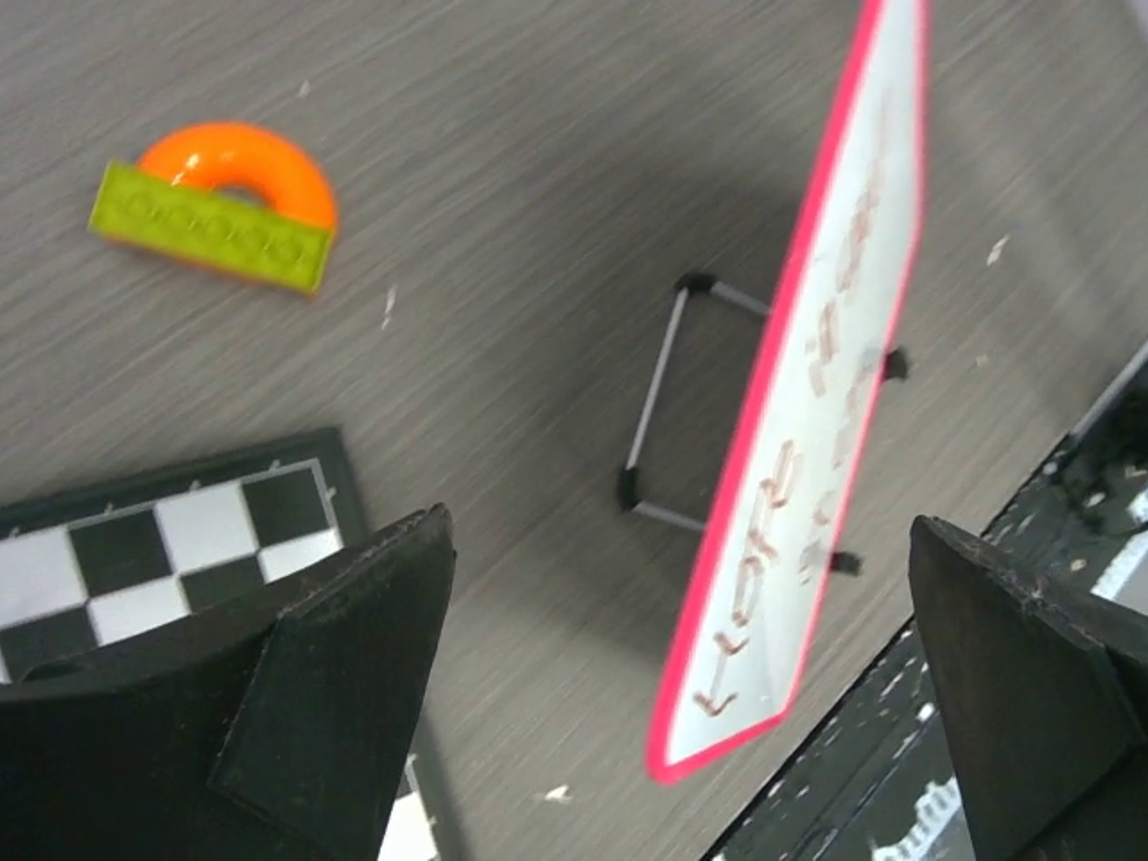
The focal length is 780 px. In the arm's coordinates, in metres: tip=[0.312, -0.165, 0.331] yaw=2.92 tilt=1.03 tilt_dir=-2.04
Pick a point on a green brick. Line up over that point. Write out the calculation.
Green brick: pixel (182, 223)
Where the gripper would land: (476, 523)
Offset right in the image: about -0.146 m
Offset up in the image: about 0.141 m
Image right, in the arm's axes = (cos(yaw), sin(yaw)) = (cos(2.92), sin(2.92)) = (-0.976, 0.220)
Image up, in the arm's axes = (-sin(yaw), cos(yaw)) = (-0.220, -0.976)
Move = offset right * image right + offset up * image up = -0.146 * (-0.976, 0.220) + 0.141 * (-0.220, -0.976) = (0.111, -0.170) m
Goal = tip + move = (0.312, -0.165) + (0.111, -0.170) = (0.423, -0.335) m
Length of the move = sqrt(0.111^2 + (-0.170)^2) = 0.203 m
Lined up to begin with (within 0.02 m)? 0.203 >= 0.02, so no
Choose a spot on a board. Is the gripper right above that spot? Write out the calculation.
Board: pixel (72, 569)
Where the gripper would land: (476, 523)
Offset right in the image: about -0.180 m
Offset up in the image: about -0.021 m
Image right, in the arm's axes = (cos(yaw), sin(yaw)) = (cos(2.92), sin(2.92)) = (-0.976, 0.220)
Image up, in the arm's axes = (-sin(yaw), cos(yaw)) = (-0.220, -0.976)
Move = offset right * image right + offset up * image up = -0.180 * (-0.976, 0.220) + (-0.021) * (-0.220, -0.976) = (0.180, -0.019) m
Goal = tip + move = (0.312, -0.165) + (0.180, -0.019) = (0.492, -0.184) m
Length of the move = sqrt(0.180^2 + (-0.019)^2) = 0.181 m
Lined up (within 0.02 m)? 0.181 >= 0.02, so no
